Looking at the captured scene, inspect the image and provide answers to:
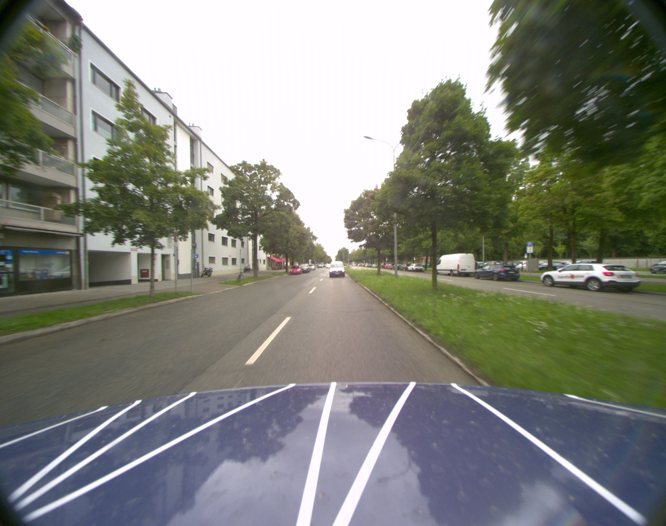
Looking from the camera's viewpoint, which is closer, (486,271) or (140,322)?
(140,322)

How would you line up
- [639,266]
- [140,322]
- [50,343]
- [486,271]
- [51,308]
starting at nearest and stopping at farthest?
[50,343], [140,322], [51,308], [486,271], [639,266]

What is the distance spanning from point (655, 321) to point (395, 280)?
32.7 feet

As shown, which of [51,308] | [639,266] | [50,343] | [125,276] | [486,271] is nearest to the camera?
[50,343]

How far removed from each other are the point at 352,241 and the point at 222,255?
1834cm

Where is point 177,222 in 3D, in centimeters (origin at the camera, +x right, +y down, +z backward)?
(-730, -202, -1087)

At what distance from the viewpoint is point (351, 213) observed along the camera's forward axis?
2235 centimetres

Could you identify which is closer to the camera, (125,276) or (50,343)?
(50,343)

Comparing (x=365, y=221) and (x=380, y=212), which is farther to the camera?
(x=365, y=221)

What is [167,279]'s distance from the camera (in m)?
21.3

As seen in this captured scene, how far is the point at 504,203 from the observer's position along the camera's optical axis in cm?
776

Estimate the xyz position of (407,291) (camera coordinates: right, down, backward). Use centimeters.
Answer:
(341, 123, -1092)

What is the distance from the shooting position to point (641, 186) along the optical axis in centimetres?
1088

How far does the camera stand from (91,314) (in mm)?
7956

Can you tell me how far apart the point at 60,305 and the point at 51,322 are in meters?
4.26

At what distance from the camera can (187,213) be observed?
10.4 meters

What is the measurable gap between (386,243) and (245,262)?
28.1 metres

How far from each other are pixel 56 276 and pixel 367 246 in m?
20.3

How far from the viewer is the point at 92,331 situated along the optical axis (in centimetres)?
654

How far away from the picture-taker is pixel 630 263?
36.6 m

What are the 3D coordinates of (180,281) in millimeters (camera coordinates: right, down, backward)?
(-13766, 1457, -20910)

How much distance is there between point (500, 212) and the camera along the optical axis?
7797 millimetres

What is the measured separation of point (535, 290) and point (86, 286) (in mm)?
25758
